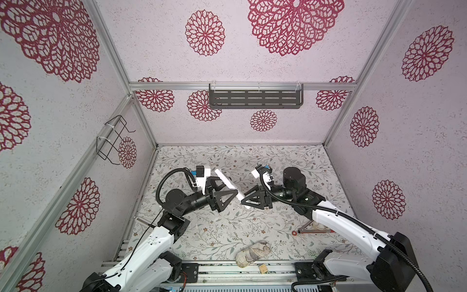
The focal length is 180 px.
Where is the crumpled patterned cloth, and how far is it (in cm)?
(257, 250), 77.8 cm
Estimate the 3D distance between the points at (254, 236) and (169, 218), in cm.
43.7
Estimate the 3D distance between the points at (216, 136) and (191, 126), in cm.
18.4
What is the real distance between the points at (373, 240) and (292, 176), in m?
0.250
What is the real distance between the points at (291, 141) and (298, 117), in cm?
19.9
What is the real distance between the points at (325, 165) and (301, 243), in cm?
53.2
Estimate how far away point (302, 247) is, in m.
0.821
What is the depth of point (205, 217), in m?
0.908
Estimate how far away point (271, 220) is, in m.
0.905
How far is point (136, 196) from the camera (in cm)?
104.3
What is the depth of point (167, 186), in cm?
103.2
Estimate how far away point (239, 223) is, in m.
0.893
